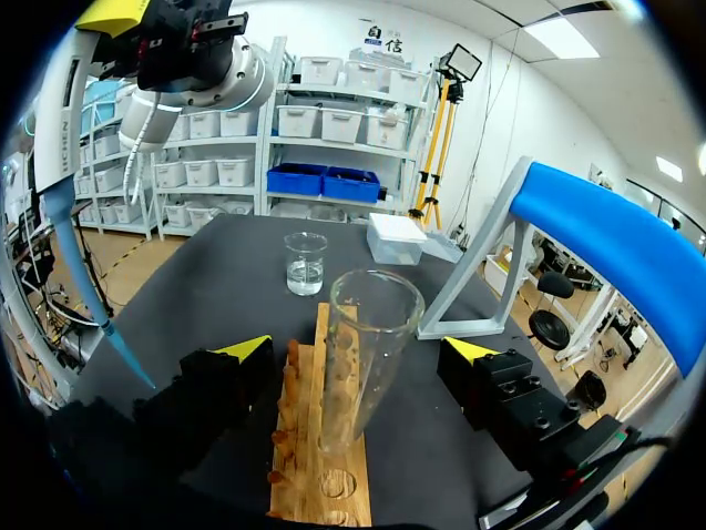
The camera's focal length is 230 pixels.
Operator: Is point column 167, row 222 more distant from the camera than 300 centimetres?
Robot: No
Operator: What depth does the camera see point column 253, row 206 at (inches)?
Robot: I'd say 73.5 inches.
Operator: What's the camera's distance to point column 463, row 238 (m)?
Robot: That's 2.522 metres.
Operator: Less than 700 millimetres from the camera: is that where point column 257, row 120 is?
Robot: No
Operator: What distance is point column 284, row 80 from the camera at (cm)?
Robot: Roughly 139.8 centimetres.
